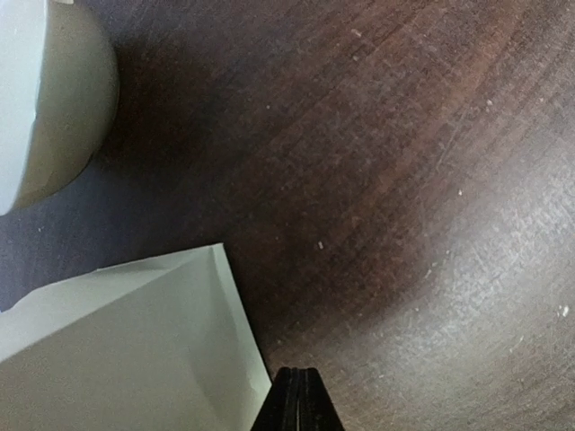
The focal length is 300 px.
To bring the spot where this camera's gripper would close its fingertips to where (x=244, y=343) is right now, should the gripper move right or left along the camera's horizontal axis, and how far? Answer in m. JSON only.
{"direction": "left", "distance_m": 0.024}

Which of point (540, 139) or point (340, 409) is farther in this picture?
point (340, 409)

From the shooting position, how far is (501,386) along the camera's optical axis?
105 mm

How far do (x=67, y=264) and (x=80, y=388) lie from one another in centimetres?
17.0

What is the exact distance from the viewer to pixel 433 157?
0.099 m

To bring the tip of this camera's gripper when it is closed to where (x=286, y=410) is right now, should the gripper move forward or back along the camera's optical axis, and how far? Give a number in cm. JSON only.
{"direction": "back", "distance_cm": 2.5}

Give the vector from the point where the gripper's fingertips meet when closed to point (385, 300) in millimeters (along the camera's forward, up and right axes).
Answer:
(22, 23, 35)

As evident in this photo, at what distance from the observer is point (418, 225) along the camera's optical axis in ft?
0.347

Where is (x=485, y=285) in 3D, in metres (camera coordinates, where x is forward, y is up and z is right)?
(0.101, -0.024, 0.075)

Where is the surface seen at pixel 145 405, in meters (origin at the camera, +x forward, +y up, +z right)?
(0.076, -0.057, -0.047)

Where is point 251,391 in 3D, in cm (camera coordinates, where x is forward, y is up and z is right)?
(12.6, -7.8, -2.1)

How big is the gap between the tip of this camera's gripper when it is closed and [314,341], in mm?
36

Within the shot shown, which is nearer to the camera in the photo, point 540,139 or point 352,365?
point 540,139

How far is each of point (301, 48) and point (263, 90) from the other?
0.023 meters

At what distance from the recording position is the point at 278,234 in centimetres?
12.4

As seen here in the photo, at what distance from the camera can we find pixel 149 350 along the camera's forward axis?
8.5 centimetres

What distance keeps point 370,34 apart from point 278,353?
0.144 meters

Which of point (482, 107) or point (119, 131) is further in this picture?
point (119, 131)

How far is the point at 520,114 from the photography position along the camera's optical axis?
85mm

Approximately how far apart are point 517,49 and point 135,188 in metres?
0.186

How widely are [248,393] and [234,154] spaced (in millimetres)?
107

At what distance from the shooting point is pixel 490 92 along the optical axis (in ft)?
0.286

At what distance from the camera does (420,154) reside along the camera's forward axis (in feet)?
0.330

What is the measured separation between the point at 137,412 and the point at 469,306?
125 mm

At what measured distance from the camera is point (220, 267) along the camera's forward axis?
0.427ft
